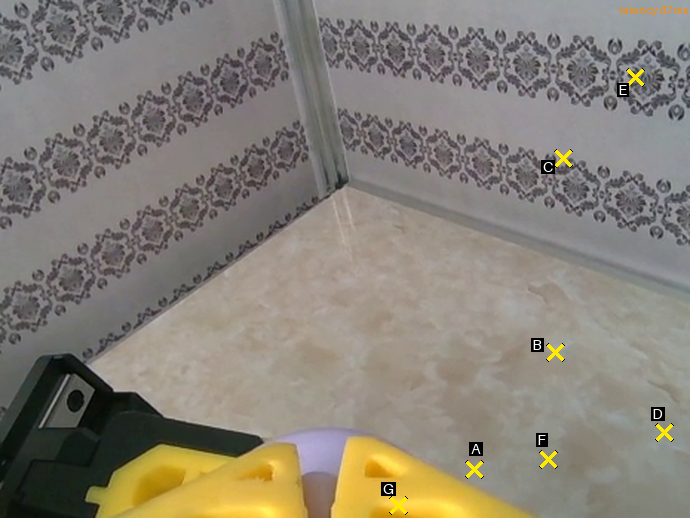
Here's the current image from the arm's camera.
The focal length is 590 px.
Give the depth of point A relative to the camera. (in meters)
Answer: about 0.488 metres
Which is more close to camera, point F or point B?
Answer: point F
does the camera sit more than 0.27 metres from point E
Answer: yep
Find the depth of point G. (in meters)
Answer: about 0.072 metres
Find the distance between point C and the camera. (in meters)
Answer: about 0.646 metres
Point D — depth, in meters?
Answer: about 0.484 metres
